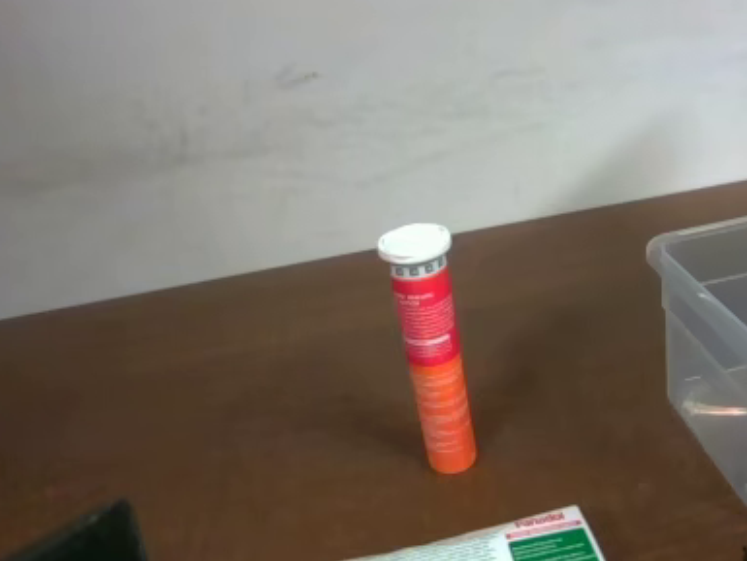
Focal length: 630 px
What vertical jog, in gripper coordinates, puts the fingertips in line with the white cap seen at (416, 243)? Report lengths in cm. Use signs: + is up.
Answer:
-2.8
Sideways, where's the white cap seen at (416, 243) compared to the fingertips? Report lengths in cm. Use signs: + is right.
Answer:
-1.7
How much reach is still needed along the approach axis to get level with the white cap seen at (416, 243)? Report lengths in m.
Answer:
0.197
